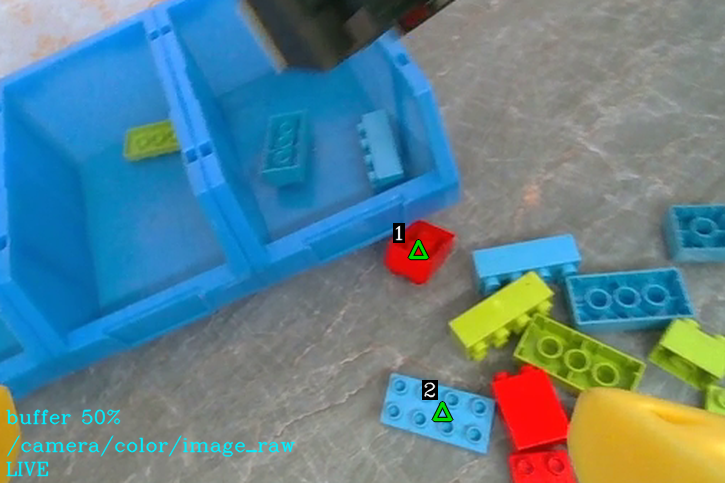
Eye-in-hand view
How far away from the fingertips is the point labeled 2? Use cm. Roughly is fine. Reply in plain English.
It's 28 cm.
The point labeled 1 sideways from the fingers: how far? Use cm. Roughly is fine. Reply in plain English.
9 cm to the right, approximately.
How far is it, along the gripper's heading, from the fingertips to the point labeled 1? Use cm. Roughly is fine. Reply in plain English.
I'd say 27 cm.
